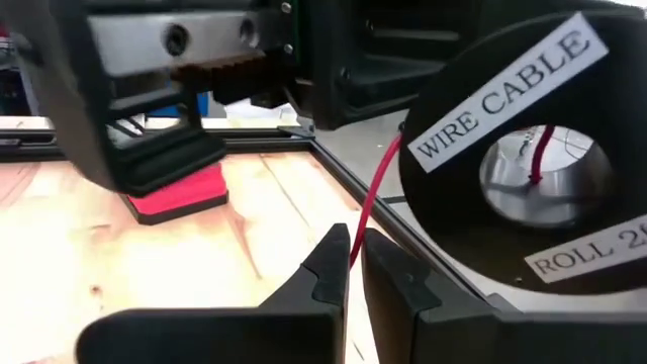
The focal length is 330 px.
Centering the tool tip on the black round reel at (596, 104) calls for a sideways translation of 4.2 centimetres right.
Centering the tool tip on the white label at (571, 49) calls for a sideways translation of 3.6 centimetres right.
